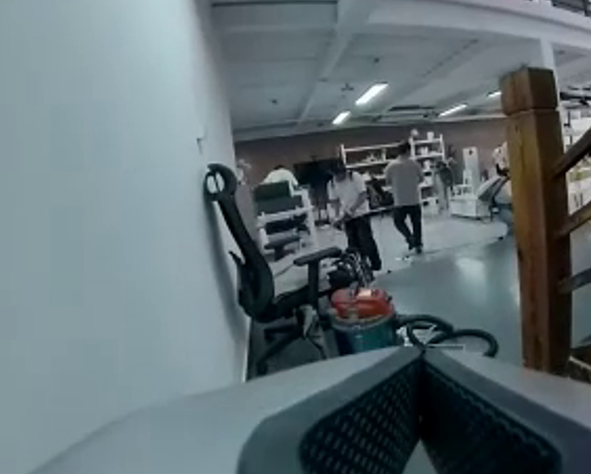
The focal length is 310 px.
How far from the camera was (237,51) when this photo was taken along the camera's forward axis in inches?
143.59

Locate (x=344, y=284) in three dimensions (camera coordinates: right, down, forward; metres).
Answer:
(0.266, 0.268, 1.779)

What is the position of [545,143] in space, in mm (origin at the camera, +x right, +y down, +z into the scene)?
(831, -316, 807)

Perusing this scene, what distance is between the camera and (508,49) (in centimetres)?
307.0

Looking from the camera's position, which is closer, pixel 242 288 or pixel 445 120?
pixel 242 288

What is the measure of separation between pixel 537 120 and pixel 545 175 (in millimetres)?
199

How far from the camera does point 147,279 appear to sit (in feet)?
2.77

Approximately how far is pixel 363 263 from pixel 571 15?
4293mm

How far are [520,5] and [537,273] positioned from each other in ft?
11.92

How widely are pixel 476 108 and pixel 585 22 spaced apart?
6.985 feet

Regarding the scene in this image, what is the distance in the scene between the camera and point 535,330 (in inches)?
40.03

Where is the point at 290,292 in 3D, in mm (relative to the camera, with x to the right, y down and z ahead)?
(-32, 287, 1692)

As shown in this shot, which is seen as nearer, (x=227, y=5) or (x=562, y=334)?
(x=562, y=334)

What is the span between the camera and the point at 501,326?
5.250ft

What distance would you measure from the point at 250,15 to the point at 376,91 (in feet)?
7.61

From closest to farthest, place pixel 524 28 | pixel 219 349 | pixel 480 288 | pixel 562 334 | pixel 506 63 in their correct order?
pixel 562 334, pixel 219 349, pixel 480 288, pixel 524 28, pixel 506 63

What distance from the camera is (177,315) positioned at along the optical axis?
1.00 metres

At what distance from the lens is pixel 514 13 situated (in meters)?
2.48

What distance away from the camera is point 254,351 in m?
2.08

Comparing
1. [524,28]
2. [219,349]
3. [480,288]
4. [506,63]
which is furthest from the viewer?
[506,63]

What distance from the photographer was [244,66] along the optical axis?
4.06 metres

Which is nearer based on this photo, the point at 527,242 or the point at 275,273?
the point at 527,242

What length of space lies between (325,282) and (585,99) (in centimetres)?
444.5
